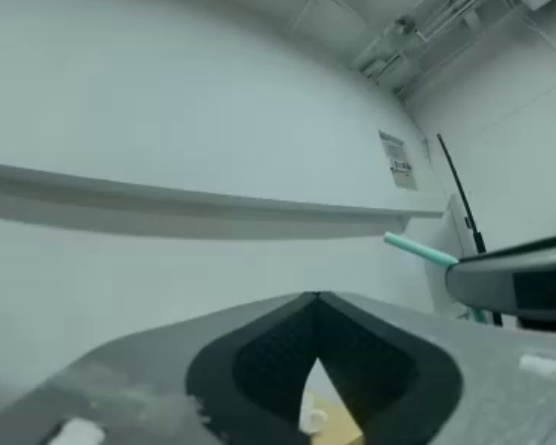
- far object the spot at pixel (x=397, y=150) vs the spot at pixel (x=416, y=300): The spot at pixel (x=397, y=150)
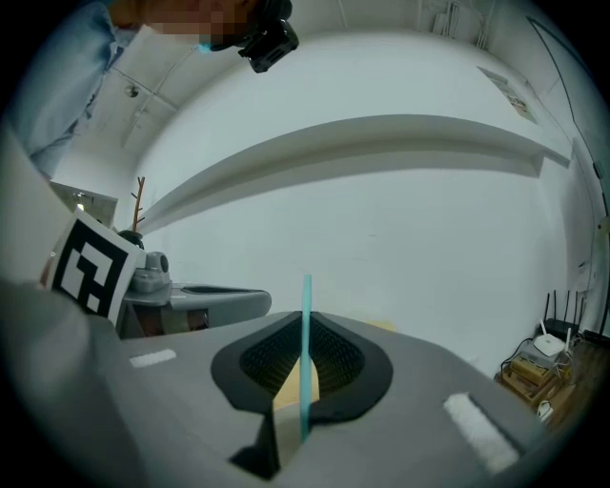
- far object the spot at pixel (x=193, y=255) vs the spot at pixel (x=223, y=159): The spot at pixel (x=193, y=255)
